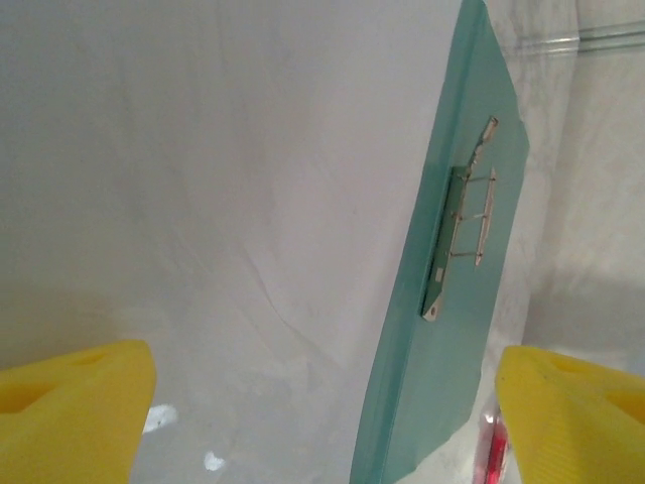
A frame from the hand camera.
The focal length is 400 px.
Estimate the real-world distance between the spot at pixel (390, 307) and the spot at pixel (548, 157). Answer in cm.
approx 48.1cm

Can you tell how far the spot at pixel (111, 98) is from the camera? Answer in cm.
Its depth is about 8.4cm.

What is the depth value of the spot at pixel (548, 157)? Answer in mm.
Estimated at 564mm.

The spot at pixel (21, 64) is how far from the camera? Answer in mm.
Looks like 71mm.

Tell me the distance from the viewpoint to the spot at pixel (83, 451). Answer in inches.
Roughly 2.7in.

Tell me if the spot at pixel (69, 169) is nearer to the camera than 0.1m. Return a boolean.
true

